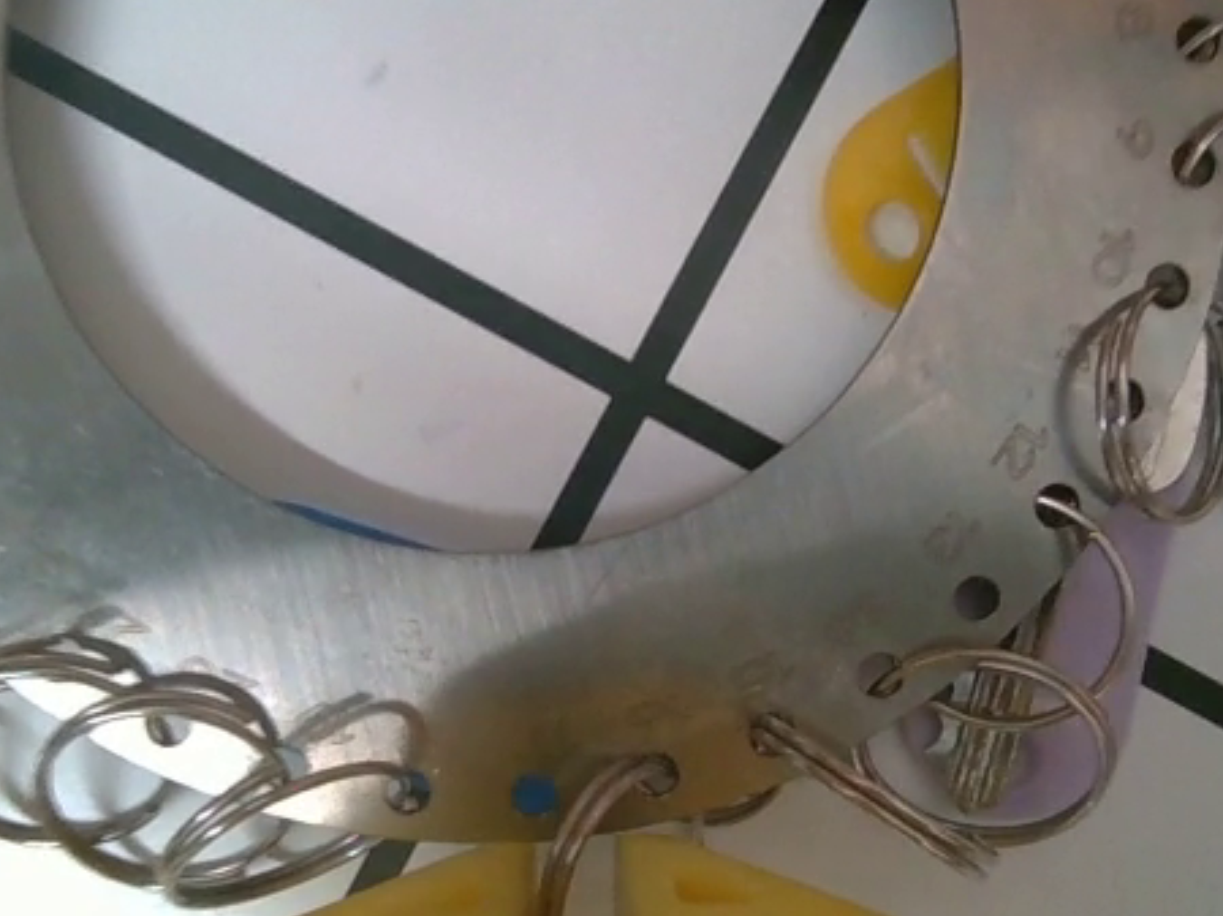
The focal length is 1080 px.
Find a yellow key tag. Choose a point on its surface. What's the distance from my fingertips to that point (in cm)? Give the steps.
Where the fingertips would meet: at (577, 894), depth ~ 9.3 cm
Yellow key tag: at (890, 167), depth ~ 10.6 cm
Ahead = object depth - fingertip depth = 10.6 - 9.3 = 1.3 cm
Right of the fingertips ~ 3.1 cm
Down from the fingertips ~ -6.7 cm
Distance = sqrt(ahead**2 + right**2 + down**2) = sqrt(1.3**2 + 3.1**2 + (-6.7)**2) = 7.5 cm
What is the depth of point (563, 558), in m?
0.103
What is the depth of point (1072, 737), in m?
0.108
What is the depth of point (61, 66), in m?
0.104
